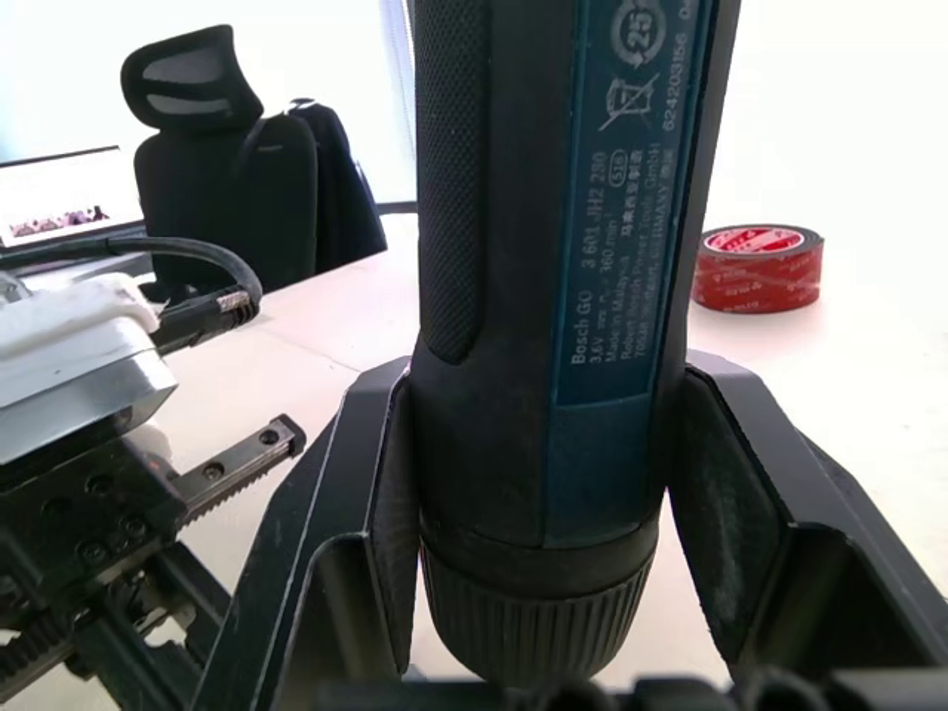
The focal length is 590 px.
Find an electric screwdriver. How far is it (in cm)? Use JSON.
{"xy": [571, 111], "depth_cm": 5.8}
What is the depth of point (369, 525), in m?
0.06
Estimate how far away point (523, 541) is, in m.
0.08
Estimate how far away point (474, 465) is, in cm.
7.4
